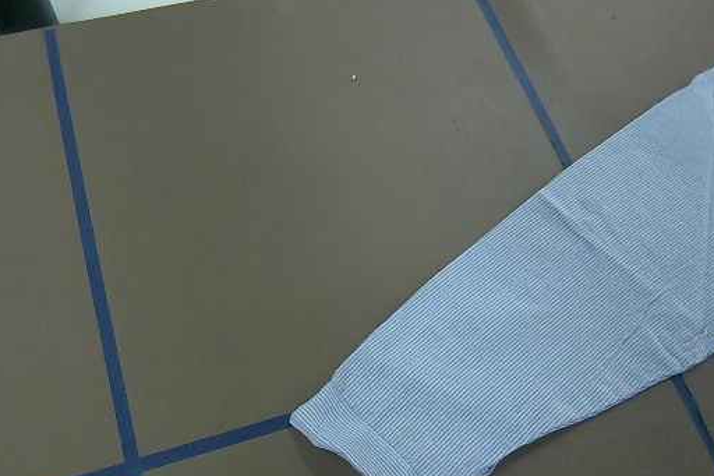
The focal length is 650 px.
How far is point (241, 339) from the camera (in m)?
0.481
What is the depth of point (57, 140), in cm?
53.5
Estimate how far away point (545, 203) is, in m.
0.541
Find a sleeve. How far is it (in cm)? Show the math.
Location: (632, 267)
Endpoints: (517, 208), (642, 388)
Size in pixels = √((642 − 517)² + (388 − 208)²) = 219 px
Real size ≈ 16.9 cm
Distance from the camera = focal length × real size ÷ size in pixels = 650 × 16.9 ÷ 219 = 50.2 cm
